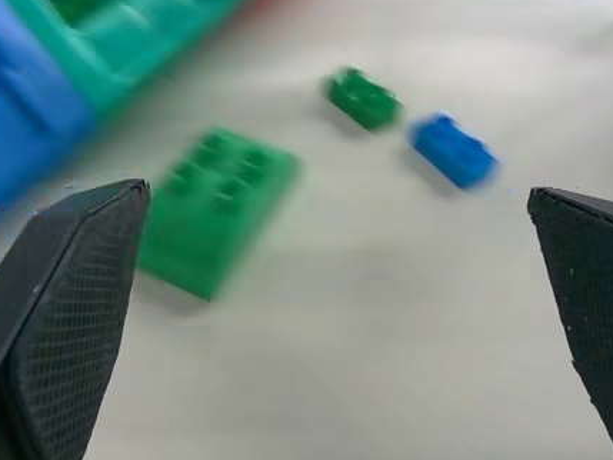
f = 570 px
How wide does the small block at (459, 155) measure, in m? 0.017 meters
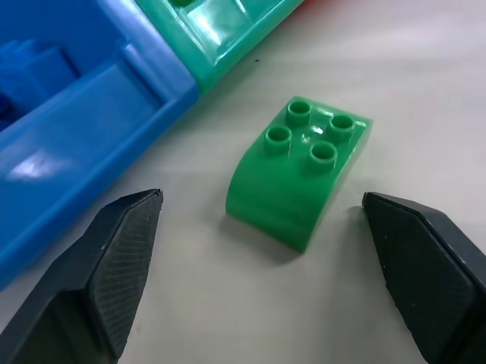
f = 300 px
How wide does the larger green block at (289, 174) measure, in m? 0.031 meters
